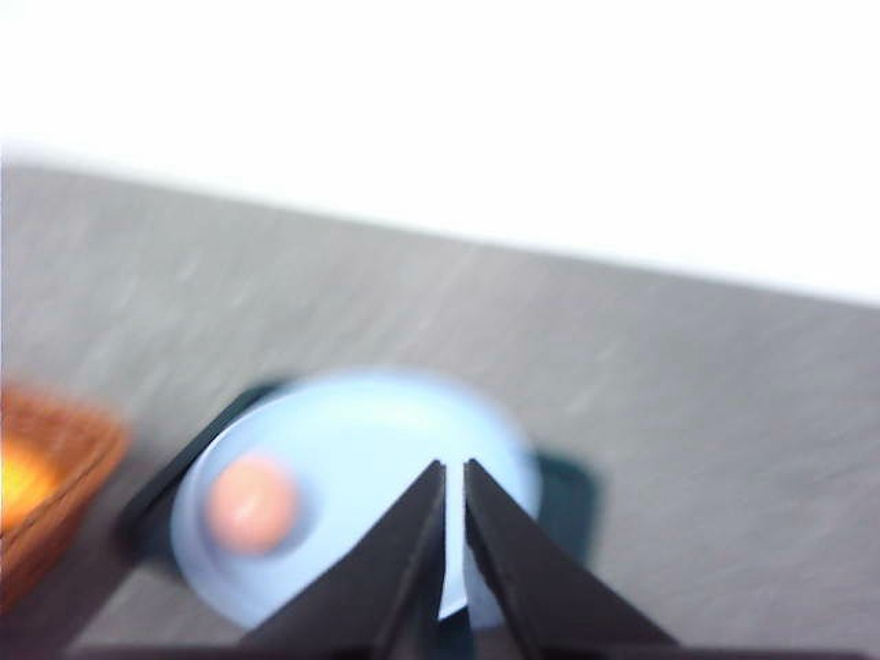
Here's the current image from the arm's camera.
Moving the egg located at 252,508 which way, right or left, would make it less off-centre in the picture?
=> Right.
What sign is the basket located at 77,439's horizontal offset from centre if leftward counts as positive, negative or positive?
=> Positive.
